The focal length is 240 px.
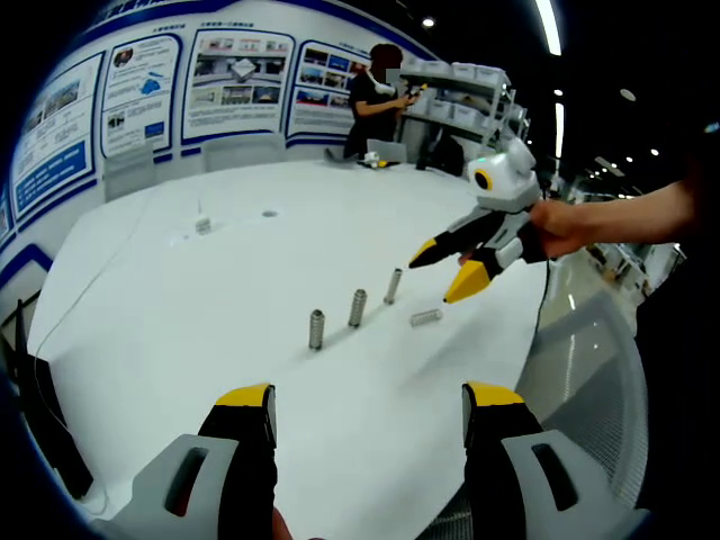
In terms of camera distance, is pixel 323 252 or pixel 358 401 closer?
pixel 358 401

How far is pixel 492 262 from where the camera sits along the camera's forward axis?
198mm

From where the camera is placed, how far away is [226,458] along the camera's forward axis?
0.134 ft

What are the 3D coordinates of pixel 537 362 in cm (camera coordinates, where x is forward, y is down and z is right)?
(31.2, 15.1, 29.7)

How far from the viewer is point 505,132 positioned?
97.51 inches

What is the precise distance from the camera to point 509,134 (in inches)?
99.10

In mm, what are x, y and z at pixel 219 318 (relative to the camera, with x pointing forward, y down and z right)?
(265, 57, -188)

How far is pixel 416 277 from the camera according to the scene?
42.3 cm

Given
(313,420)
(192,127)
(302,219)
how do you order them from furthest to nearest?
(192,127) → (302,219) → (313,420)

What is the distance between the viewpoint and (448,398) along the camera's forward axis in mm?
237

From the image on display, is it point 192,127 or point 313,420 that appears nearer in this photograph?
point 313,420

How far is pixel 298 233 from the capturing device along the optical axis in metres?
0.474

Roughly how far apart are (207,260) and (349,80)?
261.4 centimetres

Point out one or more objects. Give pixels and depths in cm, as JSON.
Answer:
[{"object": "loose spring", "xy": [425, 318], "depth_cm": 32.8}]

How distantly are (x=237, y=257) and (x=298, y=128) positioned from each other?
2183mm

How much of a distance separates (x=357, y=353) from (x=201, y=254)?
32.7cm

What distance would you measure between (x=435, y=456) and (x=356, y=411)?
96 millimetres

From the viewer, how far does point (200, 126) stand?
4.290 feet
